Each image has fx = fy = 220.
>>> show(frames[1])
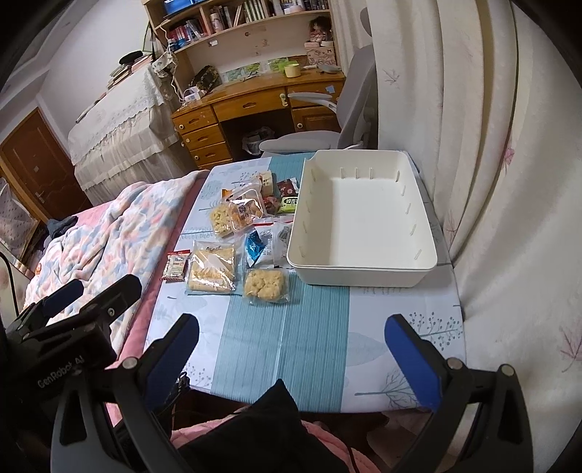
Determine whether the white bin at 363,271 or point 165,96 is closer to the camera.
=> white bin at 363,271
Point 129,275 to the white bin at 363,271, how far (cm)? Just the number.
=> 30.3
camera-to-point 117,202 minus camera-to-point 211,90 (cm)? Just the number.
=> -36.7
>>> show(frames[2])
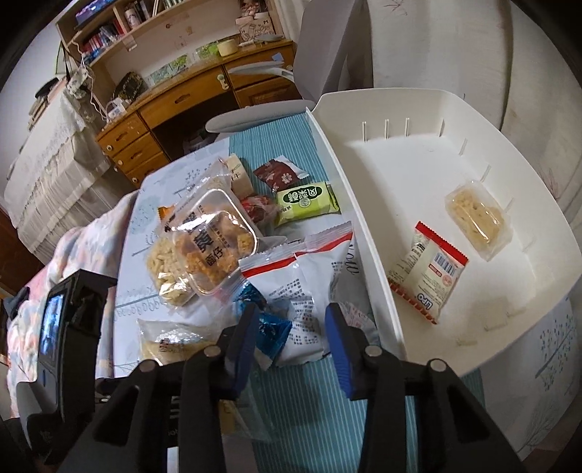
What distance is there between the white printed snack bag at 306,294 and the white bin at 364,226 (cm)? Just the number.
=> 6.0
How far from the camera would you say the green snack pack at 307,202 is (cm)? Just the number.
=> 24.6
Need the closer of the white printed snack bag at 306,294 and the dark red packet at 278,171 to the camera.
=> white printed snack bag
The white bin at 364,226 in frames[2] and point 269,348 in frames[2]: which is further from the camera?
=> point 269,348 in frames[2]
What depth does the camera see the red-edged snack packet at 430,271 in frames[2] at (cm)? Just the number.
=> 17.9
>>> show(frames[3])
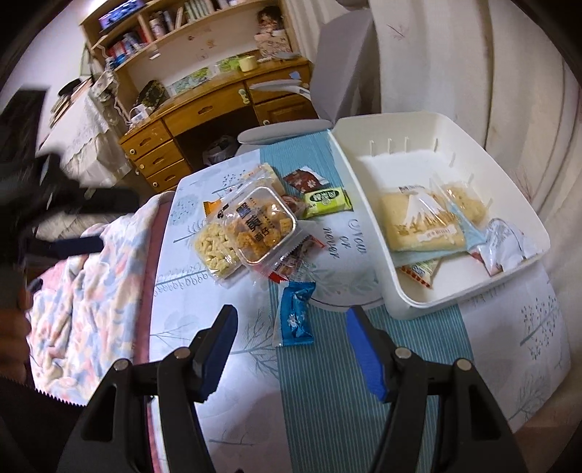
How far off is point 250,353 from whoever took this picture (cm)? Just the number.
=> 24.7
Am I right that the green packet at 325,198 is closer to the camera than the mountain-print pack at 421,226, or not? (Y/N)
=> N
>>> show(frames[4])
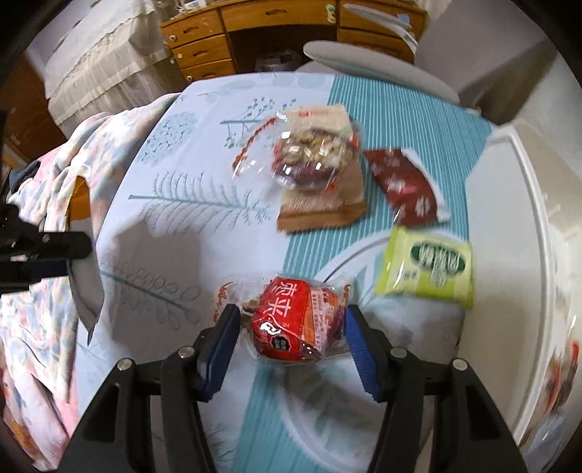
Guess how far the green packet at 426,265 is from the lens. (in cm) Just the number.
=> 12.7
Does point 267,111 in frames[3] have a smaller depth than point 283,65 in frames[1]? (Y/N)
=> Y
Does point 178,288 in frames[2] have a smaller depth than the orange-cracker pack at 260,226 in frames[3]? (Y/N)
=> Y
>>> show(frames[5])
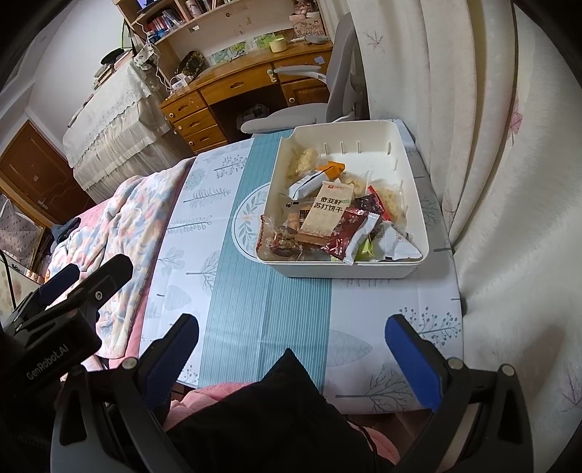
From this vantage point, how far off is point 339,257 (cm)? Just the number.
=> 28.6
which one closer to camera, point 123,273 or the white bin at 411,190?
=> point 123,273
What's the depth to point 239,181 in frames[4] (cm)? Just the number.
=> 17.9
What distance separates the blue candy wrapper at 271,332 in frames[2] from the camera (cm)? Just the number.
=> 17.4
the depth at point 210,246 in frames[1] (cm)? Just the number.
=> 49.4
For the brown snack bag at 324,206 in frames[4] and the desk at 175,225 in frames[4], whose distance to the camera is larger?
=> desk
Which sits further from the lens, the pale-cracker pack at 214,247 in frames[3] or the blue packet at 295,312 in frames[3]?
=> pale-cracker pack
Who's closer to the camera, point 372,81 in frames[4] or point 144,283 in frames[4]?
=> point 144,283 in frames[4]
